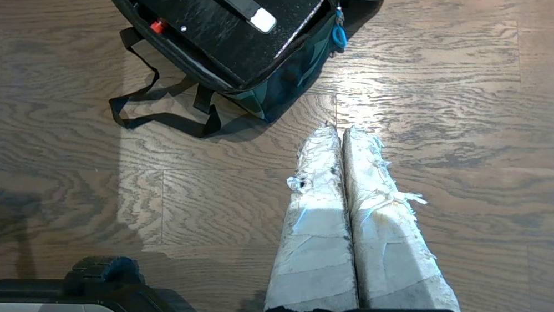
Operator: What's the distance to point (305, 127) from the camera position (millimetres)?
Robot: I'd say 617 millimetres.
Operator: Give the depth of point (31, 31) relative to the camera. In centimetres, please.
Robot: It's roughly 69.8 centimetres from the lens.
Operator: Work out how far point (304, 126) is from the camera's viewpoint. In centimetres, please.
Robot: About 61.8 centimetres from the camera.
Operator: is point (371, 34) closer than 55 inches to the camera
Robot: Yes
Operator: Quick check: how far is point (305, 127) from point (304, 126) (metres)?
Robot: Around 0.003 metres.
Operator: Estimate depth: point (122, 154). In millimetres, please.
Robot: It's 654 millimetres away.
